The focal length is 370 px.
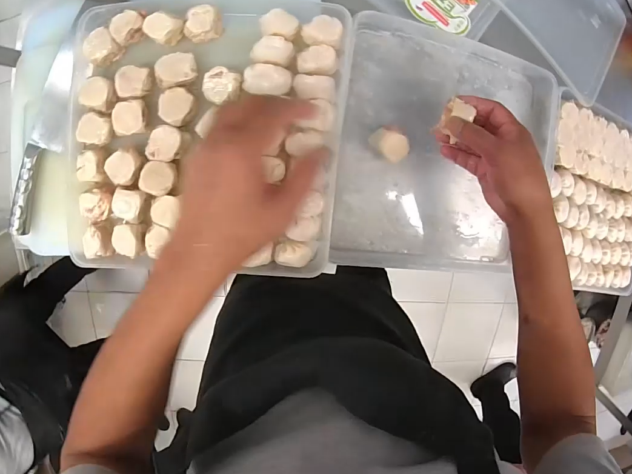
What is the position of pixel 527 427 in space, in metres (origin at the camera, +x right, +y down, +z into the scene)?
(0.232, 0.201, 0.319)

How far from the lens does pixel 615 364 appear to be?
899 mm

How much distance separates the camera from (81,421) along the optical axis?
0.252 meters

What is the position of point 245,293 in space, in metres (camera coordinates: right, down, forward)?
(-0.140, 0.109, 0.718)

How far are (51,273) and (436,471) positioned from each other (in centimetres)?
117.9

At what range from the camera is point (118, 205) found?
35.6cm

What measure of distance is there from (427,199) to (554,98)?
242mm

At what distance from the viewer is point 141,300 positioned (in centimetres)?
26.4

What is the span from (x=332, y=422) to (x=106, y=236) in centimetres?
31.4

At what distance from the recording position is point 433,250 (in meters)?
0.487

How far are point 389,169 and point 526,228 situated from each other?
0.183m

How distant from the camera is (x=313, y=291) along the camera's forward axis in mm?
713

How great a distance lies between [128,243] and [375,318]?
0.447 m

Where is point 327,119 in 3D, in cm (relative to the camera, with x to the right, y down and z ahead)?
(1.2, -12.1, 36.8)

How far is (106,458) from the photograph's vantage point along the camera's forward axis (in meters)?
0.232

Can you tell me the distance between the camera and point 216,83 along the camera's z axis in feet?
1.137

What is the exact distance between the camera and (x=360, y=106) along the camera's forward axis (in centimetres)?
41.3
